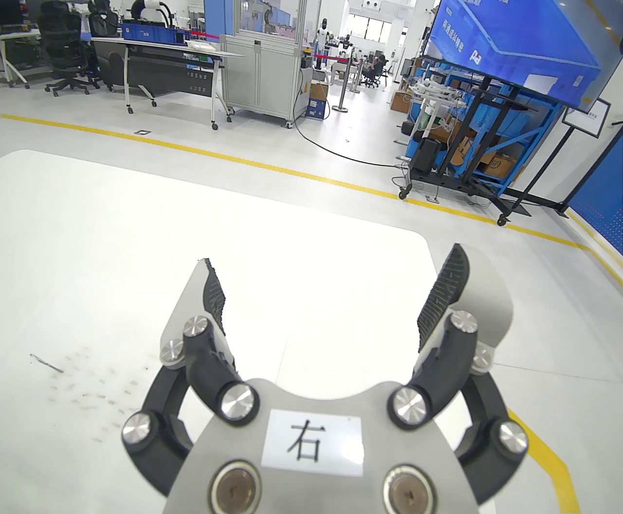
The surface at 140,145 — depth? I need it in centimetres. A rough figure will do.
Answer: 207 cm
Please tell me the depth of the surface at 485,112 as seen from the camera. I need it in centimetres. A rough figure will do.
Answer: 196 cm
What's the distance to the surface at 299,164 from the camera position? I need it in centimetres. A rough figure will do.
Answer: 224 cm
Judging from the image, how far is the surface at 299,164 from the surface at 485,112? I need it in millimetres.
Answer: 1712 mm
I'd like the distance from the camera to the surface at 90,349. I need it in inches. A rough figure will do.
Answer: 10 in
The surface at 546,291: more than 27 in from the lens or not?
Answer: yes
